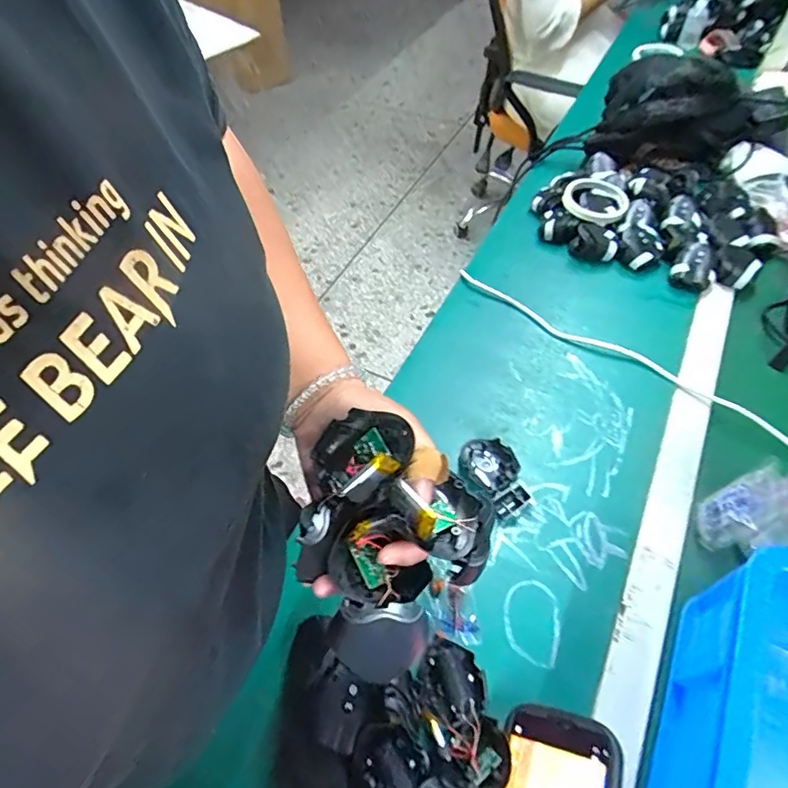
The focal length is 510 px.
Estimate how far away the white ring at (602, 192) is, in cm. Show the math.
Endpoints: (560, 201), (629, 201)
True span ≈ 9.9 cm
Apparent span = 629 - 560 = 69 px
Depth = focal length × true span / apparent span = 510 × 9.9 / 69 = 73.2 cm
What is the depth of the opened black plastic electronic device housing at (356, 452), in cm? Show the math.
Endpoints: (311, 466), (413, 432)
True span ≈ 6.1 cm
Apparent span = √((413 - 311)² + (466 - 432)²) = 108 px
Depth = focal length × true span / apparent span = 510 × 6.1 / 108 = 28.8 cm
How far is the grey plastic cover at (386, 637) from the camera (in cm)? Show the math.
Endpoints: (327, 636), (432, 636)
True span ≈ 5.6 cm
Apparent span = 432 - 327 = 105 px
Depth = focal length × true span / apparent span = 510 × 5.6 / 105 = 27.2 cm
